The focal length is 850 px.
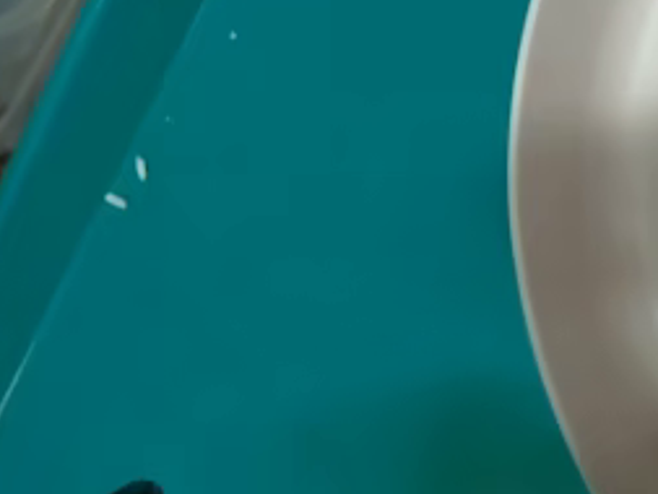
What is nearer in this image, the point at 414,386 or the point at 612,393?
the point at 612,393

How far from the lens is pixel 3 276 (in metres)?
0.206

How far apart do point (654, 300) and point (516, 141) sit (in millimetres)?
34

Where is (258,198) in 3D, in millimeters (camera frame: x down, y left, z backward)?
(-10, 13, -180)

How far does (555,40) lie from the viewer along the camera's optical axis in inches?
4.92

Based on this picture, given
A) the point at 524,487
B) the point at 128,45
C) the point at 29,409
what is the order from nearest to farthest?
the point at 524,487 < the point at 128,45 < the point at 29,409

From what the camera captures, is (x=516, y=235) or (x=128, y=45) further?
(x=128, y=45)

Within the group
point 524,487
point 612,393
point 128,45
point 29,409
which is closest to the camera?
point 612,393

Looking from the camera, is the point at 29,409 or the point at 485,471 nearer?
the point at 485,471

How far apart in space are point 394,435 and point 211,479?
0.146 feet

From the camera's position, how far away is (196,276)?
188 millimetres

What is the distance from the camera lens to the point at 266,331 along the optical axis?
17.8 cm

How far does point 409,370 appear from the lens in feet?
0.526

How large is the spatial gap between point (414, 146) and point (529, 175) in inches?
1.52

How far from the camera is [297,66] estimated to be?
17.5 centimetres

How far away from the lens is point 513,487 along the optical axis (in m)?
0.149

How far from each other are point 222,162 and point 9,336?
2.72 inches

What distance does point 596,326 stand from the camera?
0.412 ft

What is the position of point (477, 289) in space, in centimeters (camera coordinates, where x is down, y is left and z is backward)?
(0.8, -2.7, -15.3)

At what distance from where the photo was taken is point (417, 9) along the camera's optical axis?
0.160m

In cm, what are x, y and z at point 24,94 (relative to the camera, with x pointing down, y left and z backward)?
(-3.4, 6.6, -20.2)

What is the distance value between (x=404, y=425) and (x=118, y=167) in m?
0.088

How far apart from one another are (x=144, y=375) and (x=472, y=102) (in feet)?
0.310
